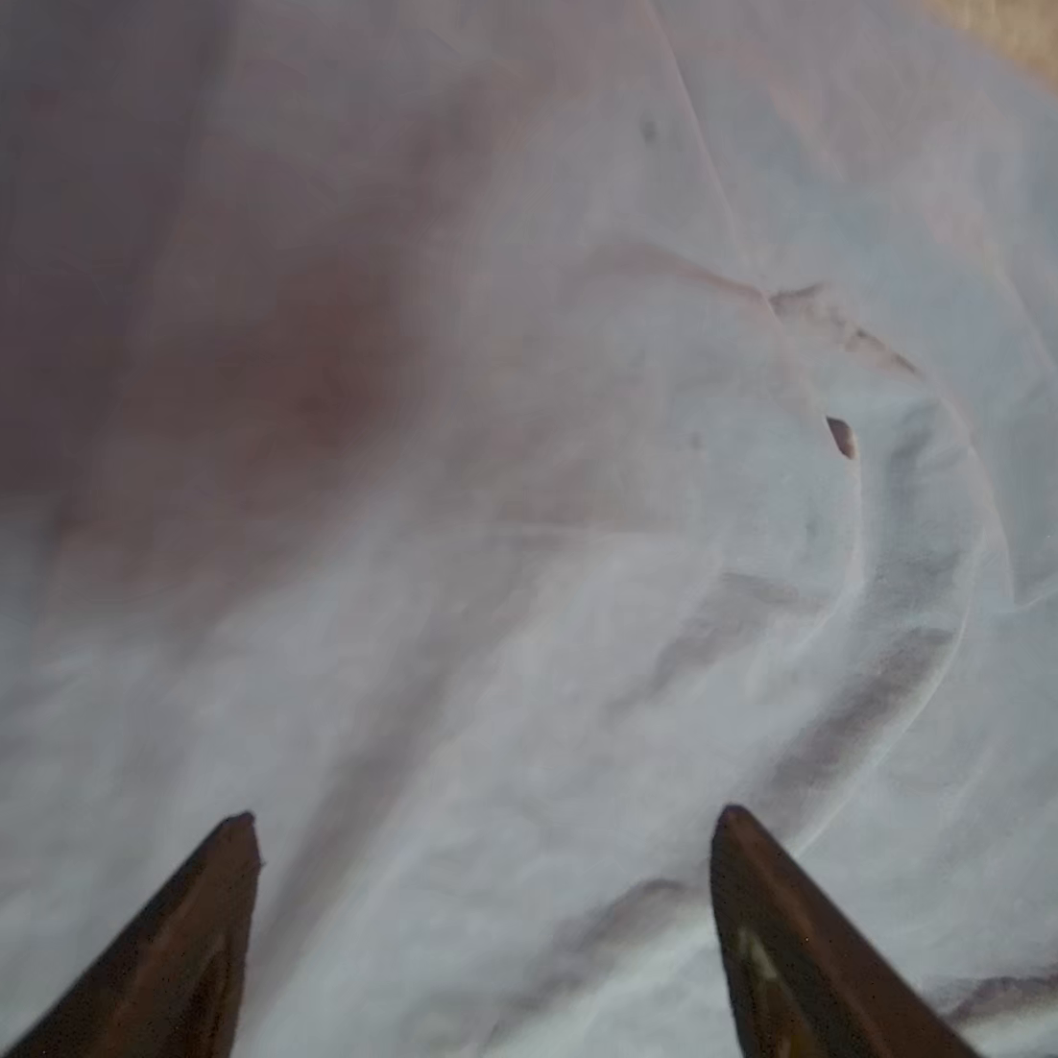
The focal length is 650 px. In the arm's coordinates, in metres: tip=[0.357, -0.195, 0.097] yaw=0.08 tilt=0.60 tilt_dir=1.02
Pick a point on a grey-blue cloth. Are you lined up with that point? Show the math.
Grey-blue cloth: pixel (539, 416)
Going straight down, the gripper lands at: (357, 686)
Offset right in the image ≈ 0.054 m
Offset up in the image ≈ 0.068 m
Image right, in the arm's axes = (cos(yaw), sin(yaw)) = (cos(0.08), sin(0.08)) = (0.997, 0.080)
Image up, in the arm's axes = (-sin(yaw), cos(yaw)) = (-0.080, 0.997)
Move = offset right × image right + offset up × image up = 0.054 × (0.997, 0.080) + 0.068 × (-0.080, 0.997) = (0.048, 0.072) m
Target = tip + move = (0.357, -0.195) + (0.048, 0.072) = (0.405, -0.123) m
Length of the move = √(0.048² + 0.072²) = 0.087 m
Lined up (within 0.02 m)? 0.087 ≥ 0.02, so no
